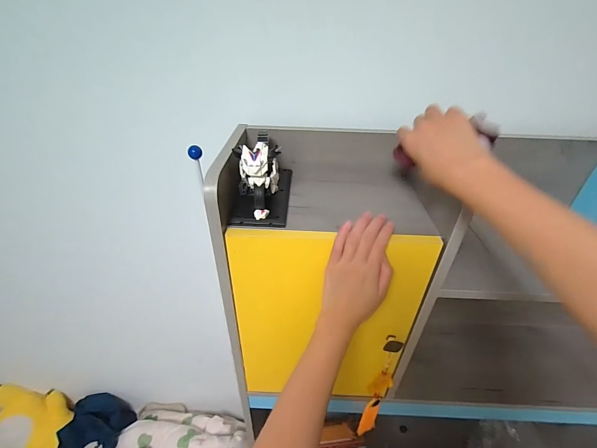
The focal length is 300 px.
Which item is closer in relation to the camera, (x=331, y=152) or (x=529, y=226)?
(x=529, y=226)

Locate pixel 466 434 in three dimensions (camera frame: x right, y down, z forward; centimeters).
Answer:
(54.8, 68.7, 97.3)

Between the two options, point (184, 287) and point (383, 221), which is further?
point (184, 287)

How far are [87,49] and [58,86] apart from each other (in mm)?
86

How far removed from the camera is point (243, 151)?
0.383 m

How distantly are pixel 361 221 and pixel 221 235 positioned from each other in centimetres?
18.3

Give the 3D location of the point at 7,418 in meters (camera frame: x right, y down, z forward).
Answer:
(-0.997, 0.666, 1.023)

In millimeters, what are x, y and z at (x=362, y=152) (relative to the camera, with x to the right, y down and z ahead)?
(113, -126, 523)

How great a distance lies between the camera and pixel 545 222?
0.754 feet

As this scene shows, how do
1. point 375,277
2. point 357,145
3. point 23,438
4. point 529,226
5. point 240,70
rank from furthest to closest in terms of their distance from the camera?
point 23,438 > point 240,70 > point 357,145 > point 375,277 > point 529,226

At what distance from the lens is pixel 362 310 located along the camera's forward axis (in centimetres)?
37.4

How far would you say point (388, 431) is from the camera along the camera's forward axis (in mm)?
1017

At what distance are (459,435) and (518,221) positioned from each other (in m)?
1.069

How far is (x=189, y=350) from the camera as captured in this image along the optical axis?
6.541 feet

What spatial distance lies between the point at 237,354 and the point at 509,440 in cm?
97.3

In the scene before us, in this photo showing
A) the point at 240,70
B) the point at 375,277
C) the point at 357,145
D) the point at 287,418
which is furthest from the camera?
the point at 240,70

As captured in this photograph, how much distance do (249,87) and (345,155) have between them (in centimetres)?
39.1

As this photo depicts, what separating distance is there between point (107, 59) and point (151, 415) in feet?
4.016

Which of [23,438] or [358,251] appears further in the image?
[23,438]

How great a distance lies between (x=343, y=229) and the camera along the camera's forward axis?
0.385 metres

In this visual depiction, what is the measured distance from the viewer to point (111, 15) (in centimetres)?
51.8

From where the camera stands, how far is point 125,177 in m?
1.606

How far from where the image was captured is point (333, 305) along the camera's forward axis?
381 millimetres
